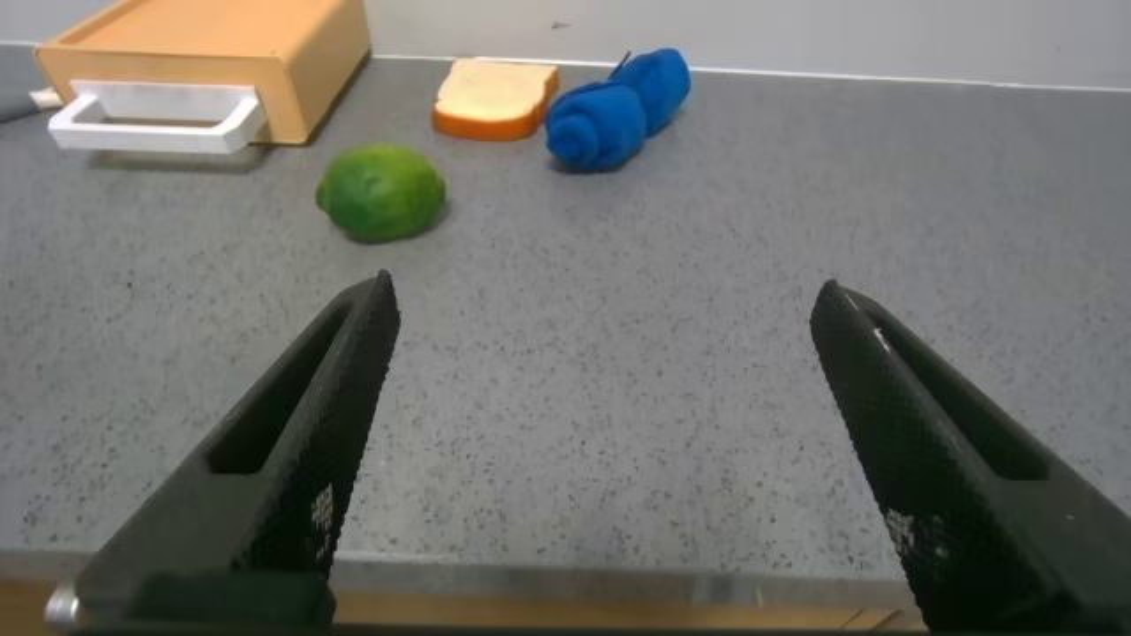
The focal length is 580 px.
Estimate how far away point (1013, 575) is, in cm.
6.8
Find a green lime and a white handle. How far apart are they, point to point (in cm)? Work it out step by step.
Green lime: at (379, 195), depth ≈ 37.4 cm
White handle: at (144, 99), depth ≈ 46.6 cm
Difference in the image plane ≈ 24.5 cm
Depth difference = 46.6 − 37.4 = 9.2 cm
Total distance = √(difference in the image plane² + depth difference²) = √(24.5² + 9.2²) = 26.2 cm
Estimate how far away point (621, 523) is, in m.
0.27
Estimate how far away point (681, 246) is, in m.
0.42
